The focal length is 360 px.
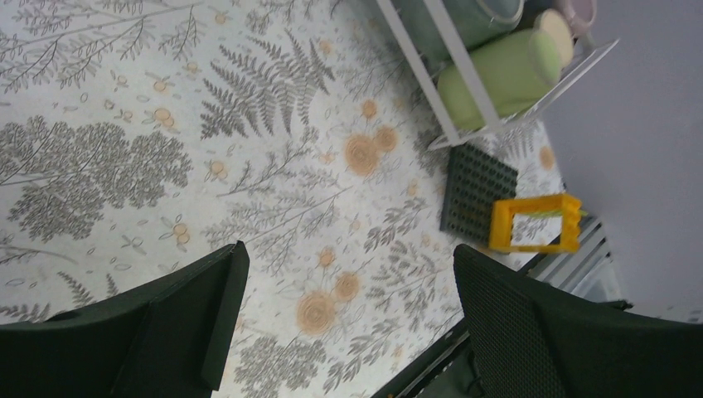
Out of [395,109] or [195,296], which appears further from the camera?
[395,109]

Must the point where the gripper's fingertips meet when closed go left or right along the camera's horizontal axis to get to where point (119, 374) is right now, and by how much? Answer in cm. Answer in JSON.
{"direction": "left", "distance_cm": 4.3}

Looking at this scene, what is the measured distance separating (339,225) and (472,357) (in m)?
0.247

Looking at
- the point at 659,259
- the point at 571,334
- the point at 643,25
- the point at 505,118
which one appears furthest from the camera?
the point at 659,259

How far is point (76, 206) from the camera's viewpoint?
0.256 metres

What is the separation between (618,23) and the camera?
21.00 inches

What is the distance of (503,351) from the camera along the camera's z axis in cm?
9.9

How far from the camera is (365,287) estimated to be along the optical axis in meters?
0.377

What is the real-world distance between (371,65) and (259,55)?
0.134 metres

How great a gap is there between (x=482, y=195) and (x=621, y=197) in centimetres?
33.3

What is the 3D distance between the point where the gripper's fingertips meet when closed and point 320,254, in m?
0.210

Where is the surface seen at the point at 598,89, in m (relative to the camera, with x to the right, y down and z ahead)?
(0.406, -0.187, 0.585)

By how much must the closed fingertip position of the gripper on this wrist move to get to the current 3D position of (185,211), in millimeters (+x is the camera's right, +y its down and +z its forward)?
(-137, -11, 145)

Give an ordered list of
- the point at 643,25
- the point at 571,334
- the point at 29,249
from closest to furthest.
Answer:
the point at 571,334, the point at 29,249, the point at 643,25

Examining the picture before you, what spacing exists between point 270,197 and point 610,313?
0.956 feet

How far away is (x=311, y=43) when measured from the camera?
14.76 inches

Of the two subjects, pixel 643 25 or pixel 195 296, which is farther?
pixel 643 25

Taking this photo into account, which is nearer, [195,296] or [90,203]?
[195,296]

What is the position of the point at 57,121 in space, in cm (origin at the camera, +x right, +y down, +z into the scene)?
(-21.5, -5.9, 25.6)

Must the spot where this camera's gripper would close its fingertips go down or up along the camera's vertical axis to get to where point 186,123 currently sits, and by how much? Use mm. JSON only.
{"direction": "up", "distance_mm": 87}

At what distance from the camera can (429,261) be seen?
0.429 meters

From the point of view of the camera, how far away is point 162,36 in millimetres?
299

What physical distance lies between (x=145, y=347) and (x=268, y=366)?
265mm

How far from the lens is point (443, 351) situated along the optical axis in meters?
0.431

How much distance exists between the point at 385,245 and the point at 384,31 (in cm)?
25.6

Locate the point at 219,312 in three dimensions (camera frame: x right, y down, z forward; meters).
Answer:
(-0.045, 0.036, 0.118)

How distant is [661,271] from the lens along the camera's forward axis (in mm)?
623
